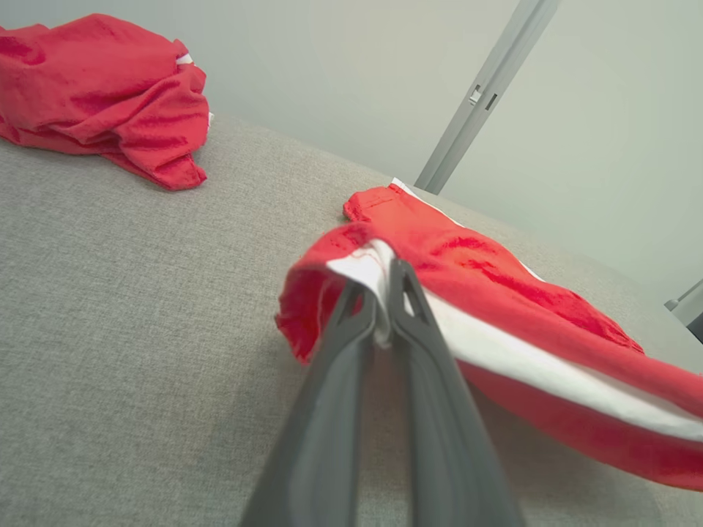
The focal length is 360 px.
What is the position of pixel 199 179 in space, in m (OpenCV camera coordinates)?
(-0.116, -0.064, 0.278)

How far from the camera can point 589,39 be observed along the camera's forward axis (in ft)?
2.12

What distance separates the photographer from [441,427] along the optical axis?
0.195 feet

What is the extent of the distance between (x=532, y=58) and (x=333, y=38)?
38.8 centimetres

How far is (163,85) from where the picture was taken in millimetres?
258

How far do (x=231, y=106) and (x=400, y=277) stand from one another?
0.72m

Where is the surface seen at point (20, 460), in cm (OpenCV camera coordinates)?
(-12.8, 7.7, 14.0)

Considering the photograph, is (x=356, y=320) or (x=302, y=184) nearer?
(x=356, y=320)

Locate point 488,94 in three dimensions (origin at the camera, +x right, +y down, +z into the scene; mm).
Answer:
(281, -346, 707)

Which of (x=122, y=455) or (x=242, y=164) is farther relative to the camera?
(x=242, y=164)

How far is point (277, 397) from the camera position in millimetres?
194

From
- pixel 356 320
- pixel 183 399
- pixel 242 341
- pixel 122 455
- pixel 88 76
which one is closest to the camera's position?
pixel 356 320

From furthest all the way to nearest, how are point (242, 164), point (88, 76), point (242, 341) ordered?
point (242, 164)
point (88, 76)
point (242, 341)

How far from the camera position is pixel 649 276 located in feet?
3.50

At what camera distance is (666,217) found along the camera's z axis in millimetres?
925

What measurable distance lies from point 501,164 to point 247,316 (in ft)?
2.49

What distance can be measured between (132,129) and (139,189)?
4.0 cm

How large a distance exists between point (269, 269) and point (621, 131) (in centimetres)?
90.0

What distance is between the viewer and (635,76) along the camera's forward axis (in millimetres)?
692

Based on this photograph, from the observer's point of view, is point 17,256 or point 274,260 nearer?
point 17,256

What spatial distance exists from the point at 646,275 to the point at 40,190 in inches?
55.18

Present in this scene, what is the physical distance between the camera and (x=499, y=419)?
9.35 inches

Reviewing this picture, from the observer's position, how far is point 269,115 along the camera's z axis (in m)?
0.71
